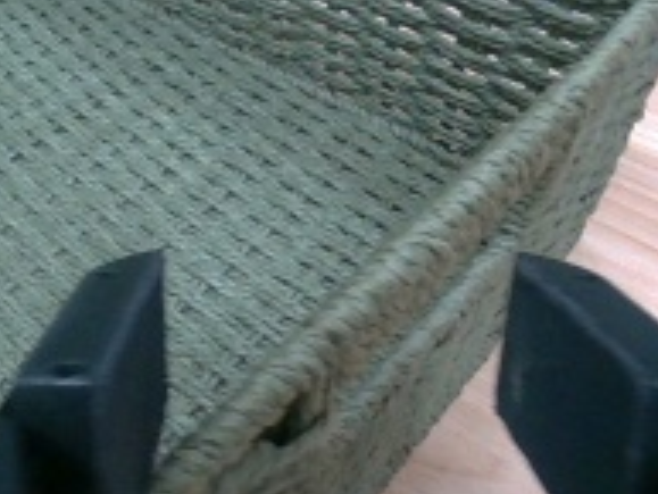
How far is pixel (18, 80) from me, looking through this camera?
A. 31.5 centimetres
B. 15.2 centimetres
A
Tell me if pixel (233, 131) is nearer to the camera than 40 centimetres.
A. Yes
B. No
A
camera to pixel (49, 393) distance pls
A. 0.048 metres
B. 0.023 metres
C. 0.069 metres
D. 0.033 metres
C
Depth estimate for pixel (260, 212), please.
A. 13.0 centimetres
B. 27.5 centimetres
B
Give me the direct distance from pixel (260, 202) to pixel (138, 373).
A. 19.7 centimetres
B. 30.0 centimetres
A
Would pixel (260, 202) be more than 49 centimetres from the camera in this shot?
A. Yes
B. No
B
